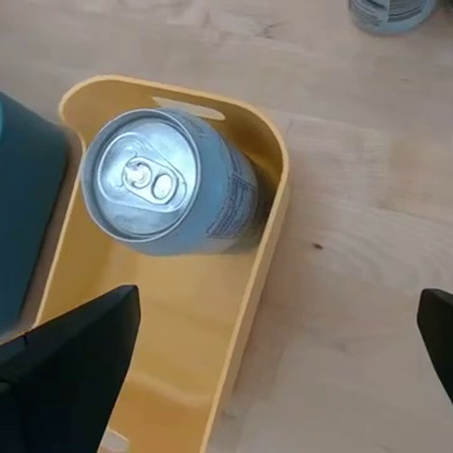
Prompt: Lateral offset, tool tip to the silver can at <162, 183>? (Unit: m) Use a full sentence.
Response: The arm's lateral step to align the jaws with the silver can at <162, 183> is 0.042 meters to the left.

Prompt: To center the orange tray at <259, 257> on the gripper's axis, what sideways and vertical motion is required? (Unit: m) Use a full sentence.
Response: Move the gripper 0.002 meters to the left and 0.025 meters down.

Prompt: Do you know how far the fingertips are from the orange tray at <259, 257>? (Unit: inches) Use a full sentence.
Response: Measured from the fingertips, the orange tray at <259, 257> is 3.3 inches away.

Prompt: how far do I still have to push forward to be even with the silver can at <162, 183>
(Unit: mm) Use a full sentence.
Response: Depth-wise, along the approach, the silver can at <162, 183> lies in front of the fingers by 63 millimeters.

